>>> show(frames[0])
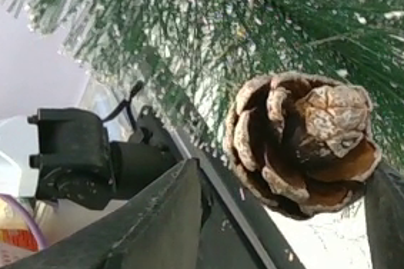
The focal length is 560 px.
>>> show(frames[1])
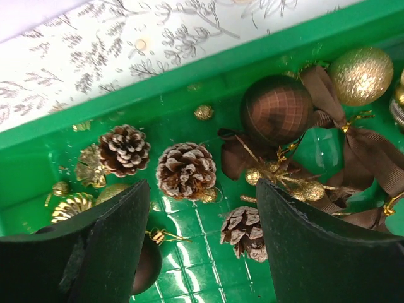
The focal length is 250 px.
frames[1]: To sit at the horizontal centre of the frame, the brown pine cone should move right.
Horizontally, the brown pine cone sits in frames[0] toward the right.
